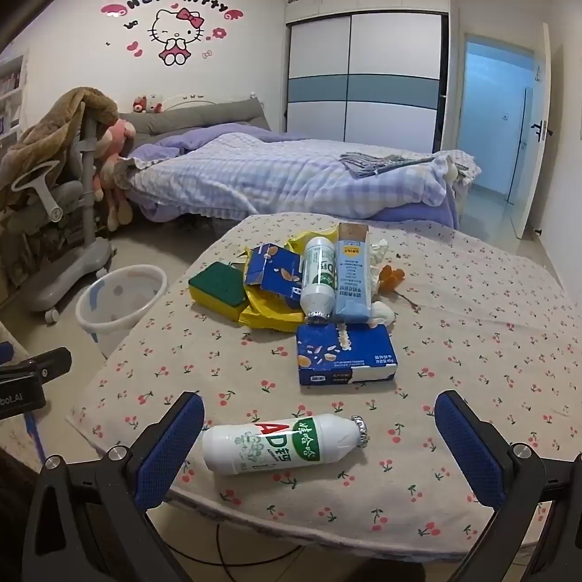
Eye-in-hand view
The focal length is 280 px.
In the depth comparison of the blue box at [332, 352] and the green-and-yellow sponge, the closer one is the blue box.
End to end, the blue box at [332, 352] spans about 9 centimeters.
